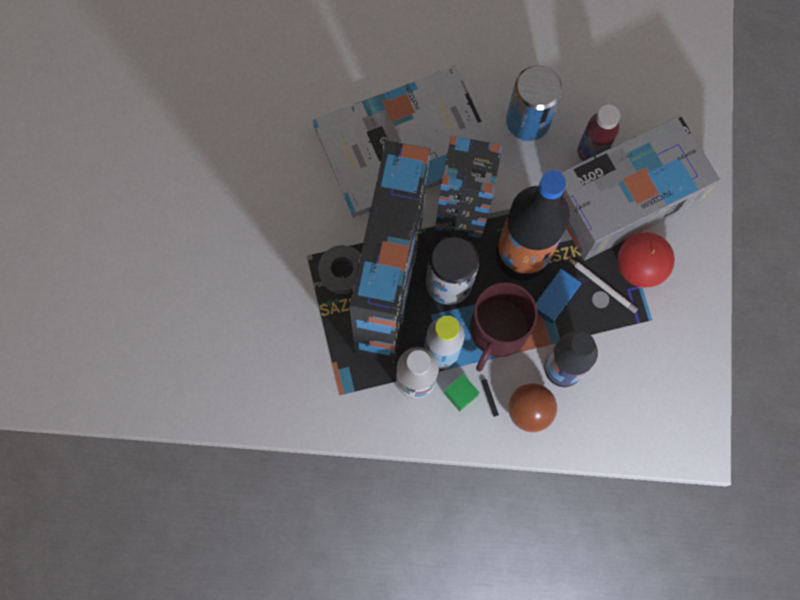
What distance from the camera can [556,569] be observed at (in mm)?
2210

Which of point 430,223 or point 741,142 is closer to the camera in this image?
point 430,223

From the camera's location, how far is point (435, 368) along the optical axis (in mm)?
1471

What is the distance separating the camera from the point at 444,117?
5.399 feet

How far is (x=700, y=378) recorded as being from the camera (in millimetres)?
1576

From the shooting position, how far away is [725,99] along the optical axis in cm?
167.9

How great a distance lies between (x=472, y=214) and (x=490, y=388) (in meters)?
0.244

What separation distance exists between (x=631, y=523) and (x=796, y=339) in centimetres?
51.8

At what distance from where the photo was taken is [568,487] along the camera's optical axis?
7.381ft

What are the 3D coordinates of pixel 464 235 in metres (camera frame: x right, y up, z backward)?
(0.092, 0.092, -1.613)

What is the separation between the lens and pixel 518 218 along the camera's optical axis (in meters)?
1.417

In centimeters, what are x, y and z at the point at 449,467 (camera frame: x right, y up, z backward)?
(9.9, -33.4, -225.6)

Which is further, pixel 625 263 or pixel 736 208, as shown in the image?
pixel 736 208

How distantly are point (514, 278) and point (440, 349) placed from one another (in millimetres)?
202

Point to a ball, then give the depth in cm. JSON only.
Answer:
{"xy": [532, 407], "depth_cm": 149.6}

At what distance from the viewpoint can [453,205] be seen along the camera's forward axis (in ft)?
4.919

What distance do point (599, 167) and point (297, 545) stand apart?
3.443ft

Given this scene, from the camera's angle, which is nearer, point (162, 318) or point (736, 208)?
point (162, 318)
